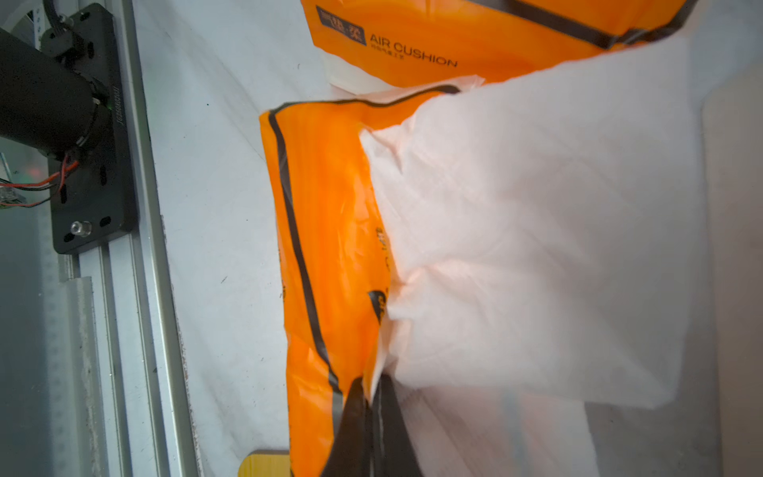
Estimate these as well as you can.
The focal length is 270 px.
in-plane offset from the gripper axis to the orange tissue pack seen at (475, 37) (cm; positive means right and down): [+4, -11]
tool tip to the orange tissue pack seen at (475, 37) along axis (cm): 6
